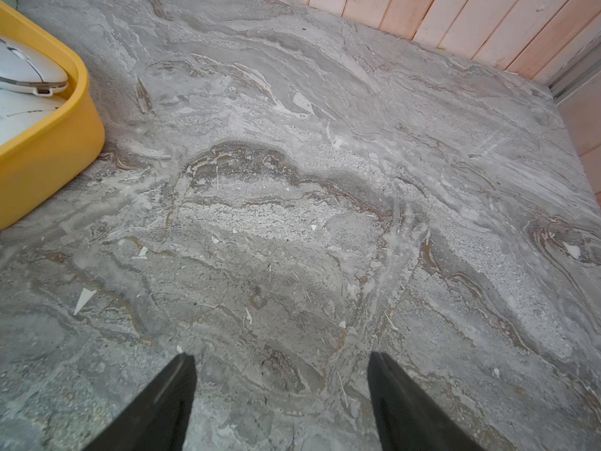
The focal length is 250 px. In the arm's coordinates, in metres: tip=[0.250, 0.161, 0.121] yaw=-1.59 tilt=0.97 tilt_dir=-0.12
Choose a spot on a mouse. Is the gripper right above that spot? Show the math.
Mouse: pixel (6, 63)
Where the gripper would land: (264, 367)
Gap right in the image ≈ -0.207 m
Gap up in the image ≈ 0.184 m
Image right, in the arm's axes = (cos(yaw), sin(yaw)) = (cos(-1.59), sin(-1.59)) = (-0.019, -1.000)
Image up, in the arm's axes = (-sin(yaw), cos(yaw)) = (1.000, -0.019)
Move = gap right × image right + gap up × image up = -0.207 × (-0.019, -1.000) + 0.184 × (1.000, -0.019) = (0.188, 0.204) m
New position = tip + move = (0.250, 0.161) + (0.188, 0.204) = (0.438, 0.365) m
Length of the move = √(0.188² + 0.204²) = 0.277 m
Lined up (within 0.02 m)? 0.277 ≥ 0.02, so no
